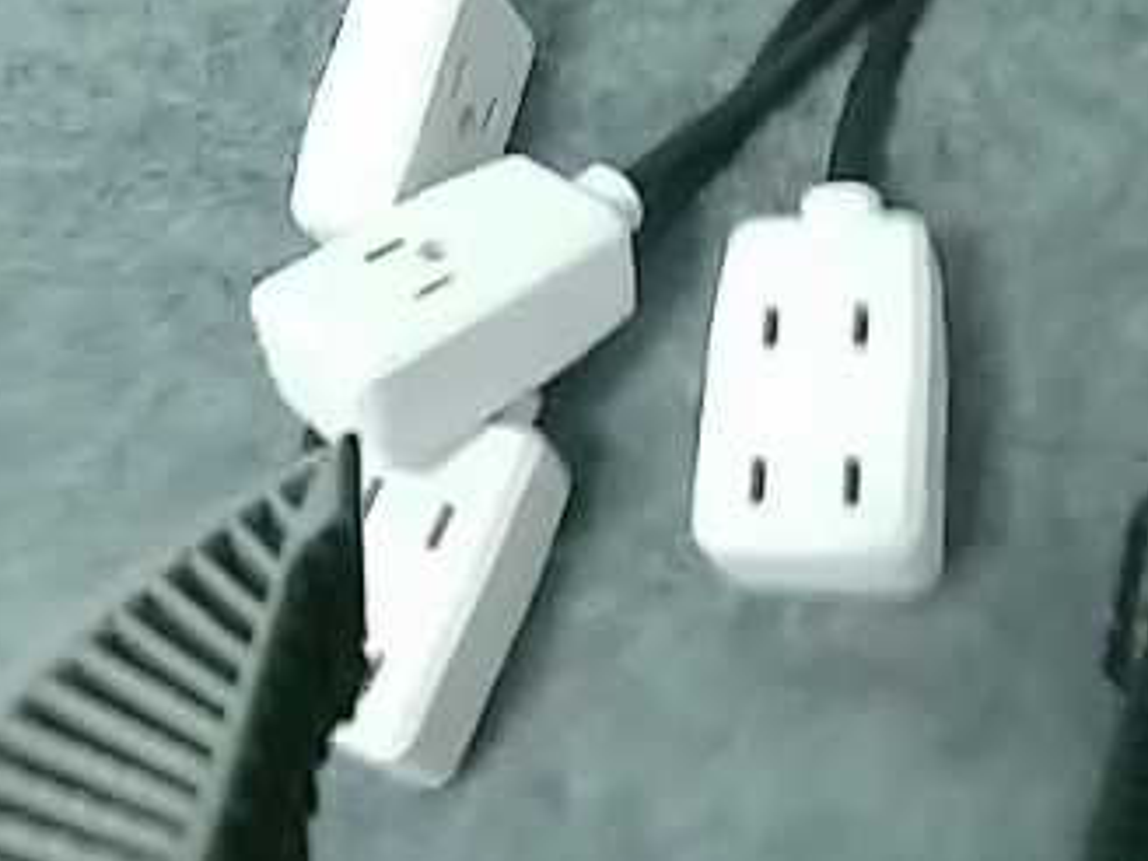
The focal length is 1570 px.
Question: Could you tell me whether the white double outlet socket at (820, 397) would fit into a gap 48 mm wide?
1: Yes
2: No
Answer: 1: Yes

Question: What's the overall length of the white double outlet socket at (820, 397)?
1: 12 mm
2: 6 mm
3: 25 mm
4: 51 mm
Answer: 4: 51 mm

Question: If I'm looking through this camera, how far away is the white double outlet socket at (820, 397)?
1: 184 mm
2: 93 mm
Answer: 1: 184 mm

